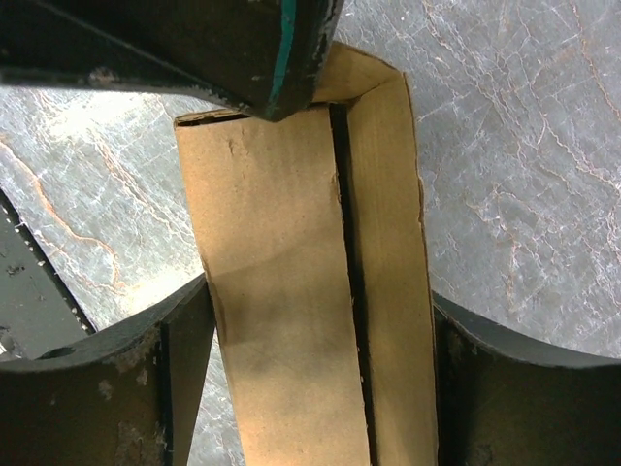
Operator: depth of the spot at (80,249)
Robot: 21.3cm.
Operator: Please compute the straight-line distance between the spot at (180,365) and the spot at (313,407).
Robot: 5.4cm.
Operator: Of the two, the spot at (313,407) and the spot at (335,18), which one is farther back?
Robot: The spot at (313,407).
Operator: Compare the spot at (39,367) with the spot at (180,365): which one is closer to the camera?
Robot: The spot at (39,367).
